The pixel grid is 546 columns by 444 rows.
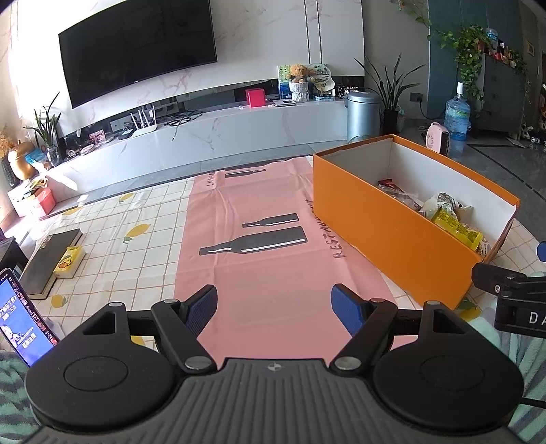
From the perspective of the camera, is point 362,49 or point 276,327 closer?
point 276,327

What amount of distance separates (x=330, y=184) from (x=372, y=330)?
0.322 meters

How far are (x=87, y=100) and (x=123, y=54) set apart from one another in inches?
18.08

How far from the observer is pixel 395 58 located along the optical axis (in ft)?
5.588

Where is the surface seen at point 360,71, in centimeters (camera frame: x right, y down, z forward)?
(73.0, -131.8, 176.2)

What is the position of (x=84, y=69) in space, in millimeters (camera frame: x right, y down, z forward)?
(-1422, -1192, 1219)

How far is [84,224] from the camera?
51.5 cm

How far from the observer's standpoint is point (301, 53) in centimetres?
162.4

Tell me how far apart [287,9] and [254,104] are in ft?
2.738

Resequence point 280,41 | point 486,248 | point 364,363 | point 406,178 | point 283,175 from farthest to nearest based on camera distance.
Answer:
point 280,41, point 283,175, point 406,178, point 486,248, point 364,363

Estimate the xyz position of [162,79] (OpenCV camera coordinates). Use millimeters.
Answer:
(-833, -1118, 1546)

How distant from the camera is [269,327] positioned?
290 mm

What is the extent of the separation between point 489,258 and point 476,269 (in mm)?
95

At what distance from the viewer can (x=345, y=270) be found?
0.347m

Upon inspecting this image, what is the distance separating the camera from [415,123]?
6.879 feet

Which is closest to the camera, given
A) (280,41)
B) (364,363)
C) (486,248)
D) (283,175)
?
(364,363)

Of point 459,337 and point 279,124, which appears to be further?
point 279,124

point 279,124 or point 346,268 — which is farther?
point 279,124

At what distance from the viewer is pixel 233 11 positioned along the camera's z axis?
1327 mm

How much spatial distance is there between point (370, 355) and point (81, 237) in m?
0.631

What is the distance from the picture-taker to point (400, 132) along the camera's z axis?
1.975 meters

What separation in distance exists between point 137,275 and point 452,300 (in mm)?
453

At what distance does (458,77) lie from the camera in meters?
1.789
